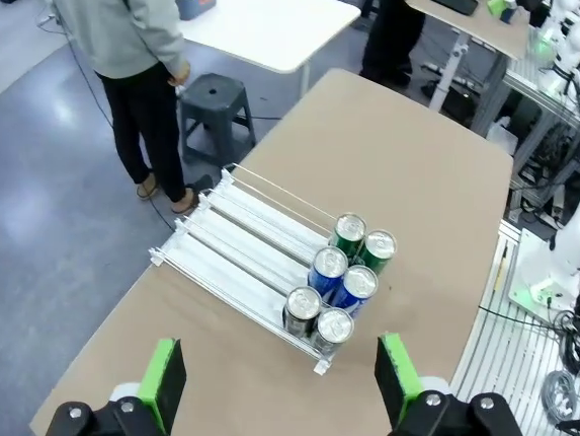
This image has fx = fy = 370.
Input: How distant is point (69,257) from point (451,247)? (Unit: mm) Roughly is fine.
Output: 1690
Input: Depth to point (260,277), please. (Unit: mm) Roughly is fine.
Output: 663
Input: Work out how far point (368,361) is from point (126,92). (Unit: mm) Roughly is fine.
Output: 1119
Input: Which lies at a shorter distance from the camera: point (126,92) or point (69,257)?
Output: point (126,92)
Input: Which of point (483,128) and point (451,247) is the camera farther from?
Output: point (483,128)
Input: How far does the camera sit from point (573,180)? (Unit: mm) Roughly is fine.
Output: 2077
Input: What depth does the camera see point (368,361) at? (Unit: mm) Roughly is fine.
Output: 599
